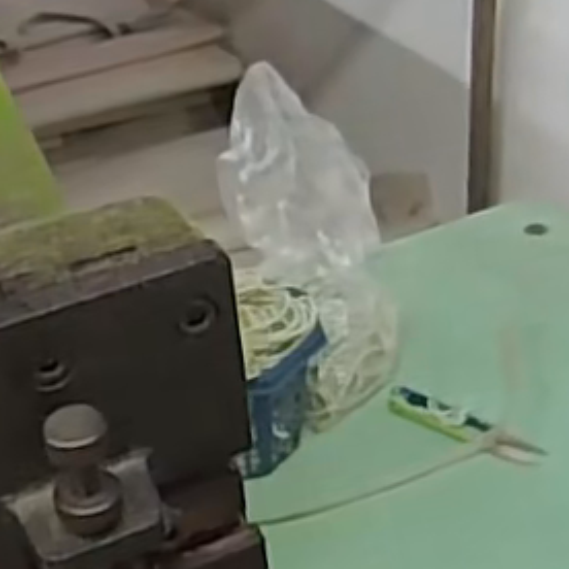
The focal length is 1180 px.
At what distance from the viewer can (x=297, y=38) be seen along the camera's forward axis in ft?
7.180

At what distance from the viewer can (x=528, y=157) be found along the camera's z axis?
163.3cm

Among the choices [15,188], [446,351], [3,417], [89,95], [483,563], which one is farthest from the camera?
[89,95]

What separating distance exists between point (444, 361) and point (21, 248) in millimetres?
583

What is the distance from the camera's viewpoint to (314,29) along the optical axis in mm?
2141

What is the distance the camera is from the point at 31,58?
7.684ft

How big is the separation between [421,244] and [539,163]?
737 millimetres

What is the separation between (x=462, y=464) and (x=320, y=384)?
103 millimetres

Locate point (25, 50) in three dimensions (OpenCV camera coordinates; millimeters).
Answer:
(-514, -463, 2341)

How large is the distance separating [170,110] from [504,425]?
1.489 metres

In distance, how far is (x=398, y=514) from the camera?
2.270ft

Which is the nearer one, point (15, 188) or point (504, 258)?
point (15, 188)

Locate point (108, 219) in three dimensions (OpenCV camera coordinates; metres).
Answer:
(-0.035, -0.013, 0.236)

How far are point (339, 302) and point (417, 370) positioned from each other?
0.226 ft

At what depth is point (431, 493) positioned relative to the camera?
2.296 ft

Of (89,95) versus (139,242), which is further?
(89,95)

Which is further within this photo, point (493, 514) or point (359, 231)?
point (359, 231)

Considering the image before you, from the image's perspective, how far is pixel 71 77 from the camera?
2352 millimetres

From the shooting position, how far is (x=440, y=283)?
2.855 feet

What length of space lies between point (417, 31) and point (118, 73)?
2.675 feet

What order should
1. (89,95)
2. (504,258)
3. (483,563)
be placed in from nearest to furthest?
1. (483,563)
2. (504,258)
3. (89,95)

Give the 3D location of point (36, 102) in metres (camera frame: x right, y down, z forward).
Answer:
(-0.474, -0.347, 2.245)

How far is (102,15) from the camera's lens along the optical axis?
2459 mm
